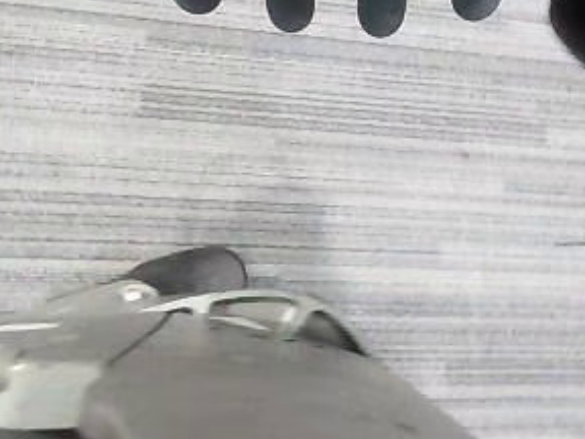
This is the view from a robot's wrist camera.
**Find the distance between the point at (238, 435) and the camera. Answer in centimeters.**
16.8 centimeters.

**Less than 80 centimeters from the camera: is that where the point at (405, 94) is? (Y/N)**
Y.

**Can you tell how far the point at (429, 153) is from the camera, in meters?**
0.603 meters.

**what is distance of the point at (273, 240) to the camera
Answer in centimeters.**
59.2 centimeters.

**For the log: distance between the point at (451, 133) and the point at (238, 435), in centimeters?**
49.1 centimeters.

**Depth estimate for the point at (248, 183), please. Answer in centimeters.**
58.7 centimeters.

